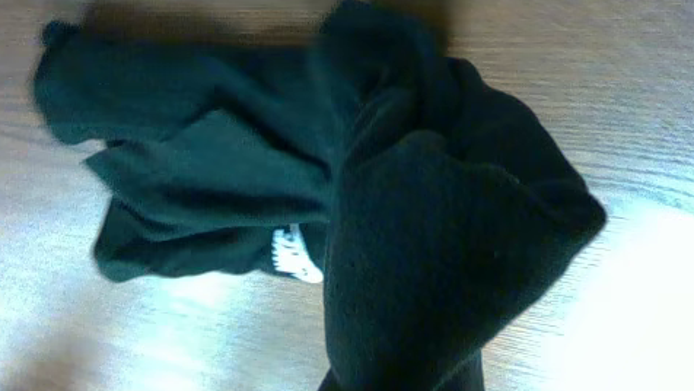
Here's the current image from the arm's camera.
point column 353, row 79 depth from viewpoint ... 19.4 centimetres.
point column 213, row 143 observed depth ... 24.8 centimetres.
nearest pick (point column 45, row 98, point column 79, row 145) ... Point column 45, row 98.
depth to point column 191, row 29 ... 24.4 centimetres.
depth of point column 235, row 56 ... 23.5 centimetres.
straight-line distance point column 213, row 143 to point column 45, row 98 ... 10.1 centimetres.
